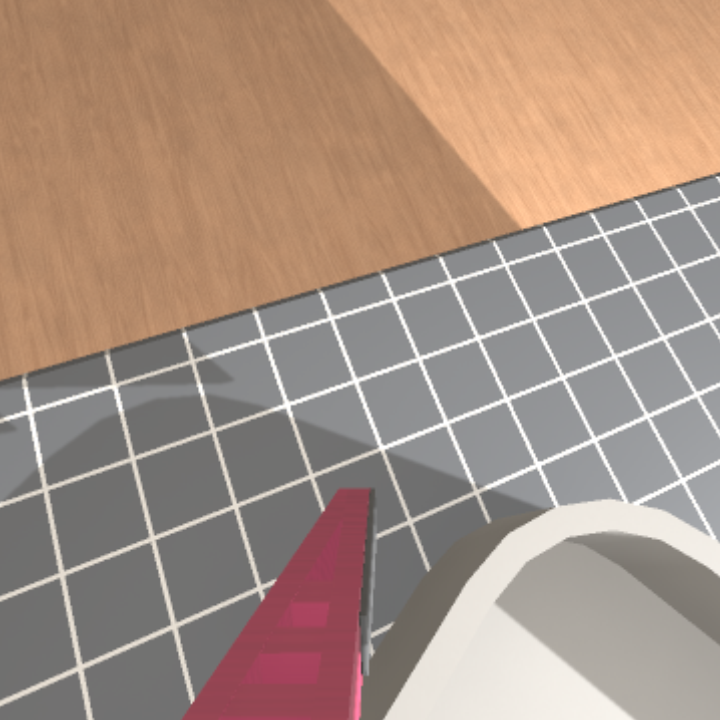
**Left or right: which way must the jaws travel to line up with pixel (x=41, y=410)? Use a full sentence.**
Aligning the TCP with pixel (x=41, y=410) requires a shift to the left.

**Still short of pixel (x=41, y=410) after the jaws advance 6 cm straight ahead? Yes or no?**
no

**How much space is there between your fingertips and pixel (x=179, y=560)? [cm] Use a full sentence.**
Pixel (x=179, y=560) sits 7.4 cm from the gripper's fingertips.

